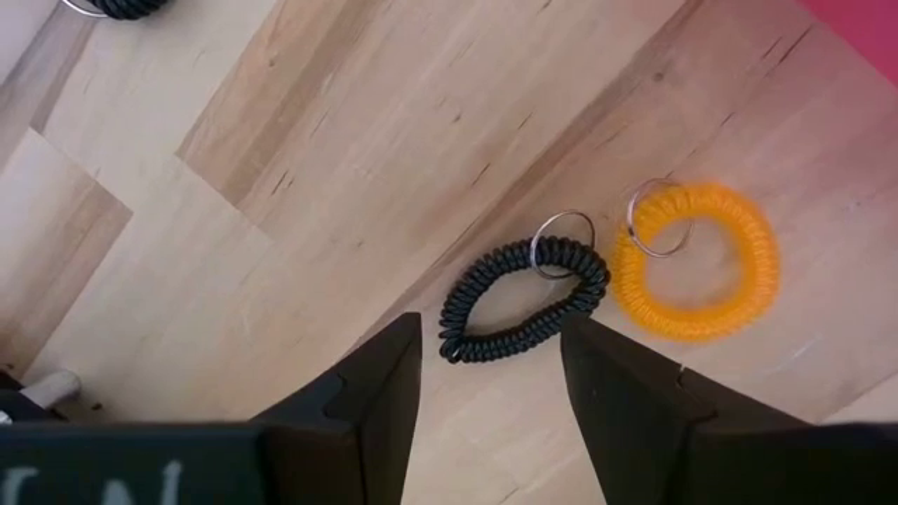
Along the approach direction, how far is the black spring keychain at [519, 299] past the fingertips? 5.0 centimetres
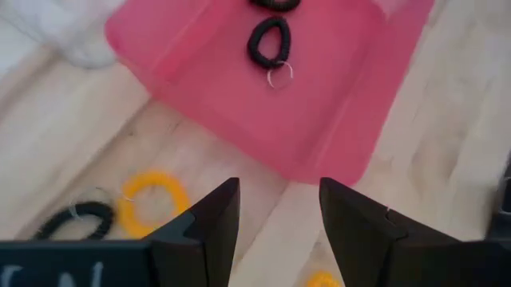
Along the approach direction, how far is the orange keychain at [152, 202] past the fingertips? 7.5 centimetres
